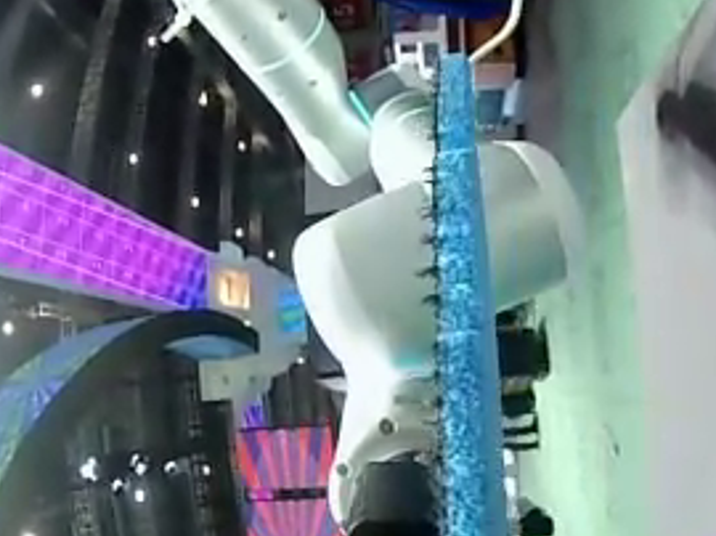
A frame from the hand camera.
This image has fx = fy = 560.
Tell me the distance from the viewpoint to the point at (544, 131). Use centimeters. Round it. 463 centimeters.
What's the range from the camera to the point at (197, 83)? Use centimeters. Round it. 696 centimeters.
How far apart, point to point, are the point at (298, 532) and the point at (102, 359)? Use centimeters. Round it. 298 centimeters.
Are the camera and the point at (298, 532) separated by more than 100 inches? Yes.
